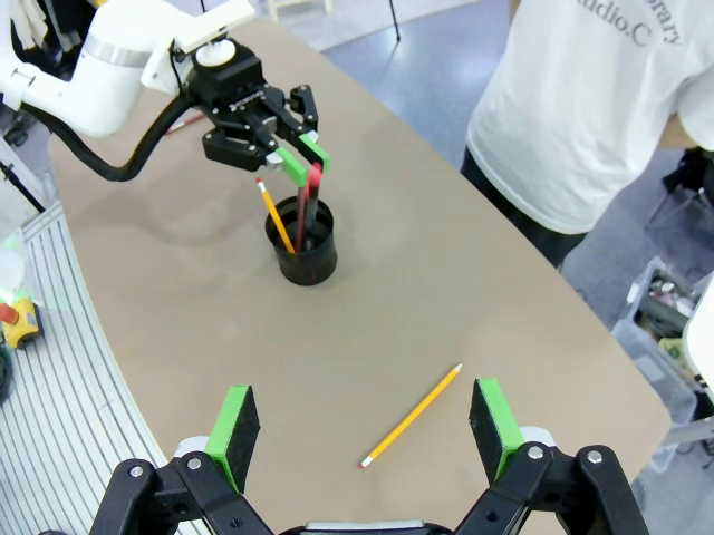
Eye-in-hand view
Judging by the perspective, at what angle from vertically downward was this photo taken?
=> 25°.
